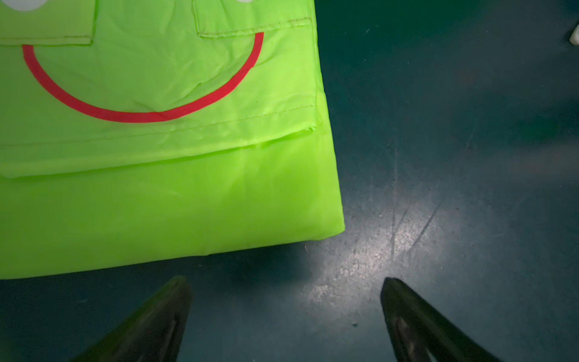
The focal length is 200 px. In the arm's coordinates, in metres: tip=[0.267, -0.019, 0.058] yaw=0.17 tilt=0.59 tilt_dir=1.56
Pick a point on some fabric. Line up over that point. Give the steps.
Fabric: pixel (206, 182)
Where the gripper would land: (279, 261)
Error right in the picture ≈ -0.046 m
Error up in the picture ≈ 0.051 m
Picture right, in the arm's axes = (cos(yaw), sin(yaw)) = (cos(0.17), sin(0.17)) = (0.986, 0.169)
Picture up, in the arm's axes = (-sin(yaw), cos(yaw)) = (-0.169, 0.986)
Move = error right * picture right + error up * picture up = -0.046 * (0.986, 0.169) + 0.051 * (-0.169, 0.986) = (-0.054, 0.043) m
Goal = tip + move = (0.267, -0.019) + (-0.054, 0.043) = (0.213, 0.024) m
Distance to move = sqrt((-0.054)^2 + 0.043^2) = 0.069 m
Lined up before moving (within 0.02 m)? 0.069 >= 0.02, so no
